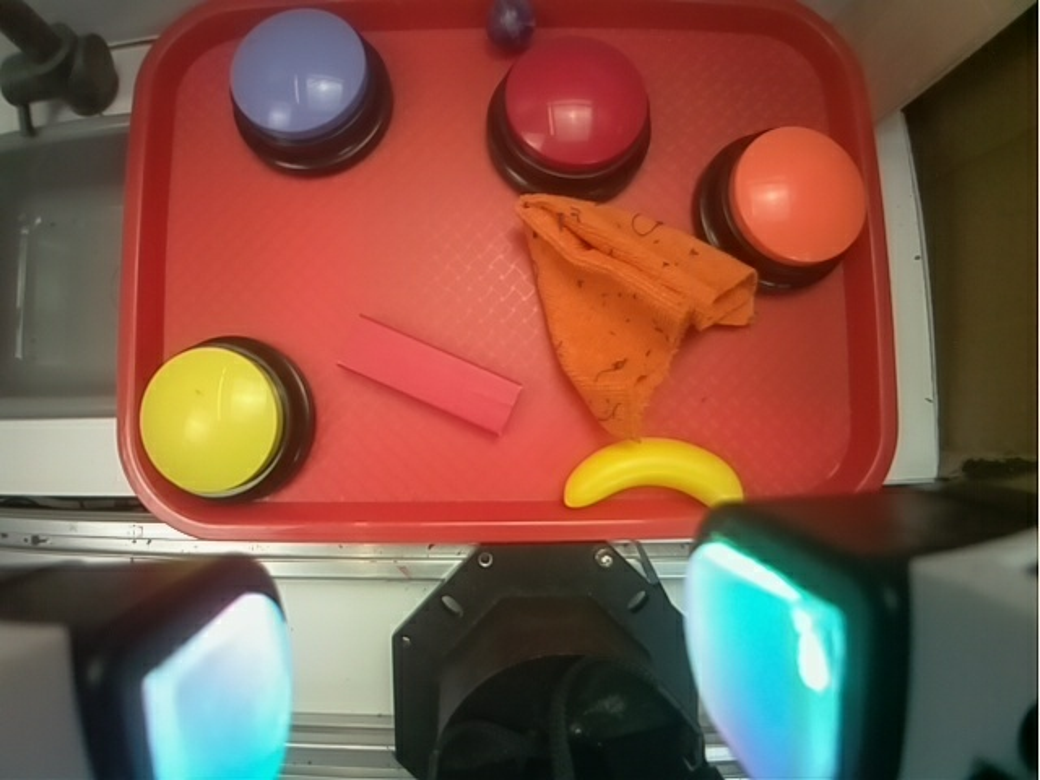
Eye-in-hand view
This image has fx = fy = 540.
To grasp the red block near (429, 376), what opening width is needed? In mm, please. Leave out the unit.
27
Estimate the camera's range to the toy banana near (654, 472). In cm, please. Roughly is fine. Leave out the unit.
26
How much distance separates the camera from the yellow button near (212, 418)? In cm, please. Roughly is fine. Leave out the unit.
25
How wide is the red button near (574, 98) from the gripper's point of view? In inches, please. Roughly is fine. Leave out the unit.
3
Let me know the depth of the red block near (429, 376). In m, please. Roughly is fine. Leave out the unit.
0.27
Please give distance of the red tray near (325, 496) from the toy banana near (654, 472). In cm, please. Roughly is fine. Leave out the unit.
17
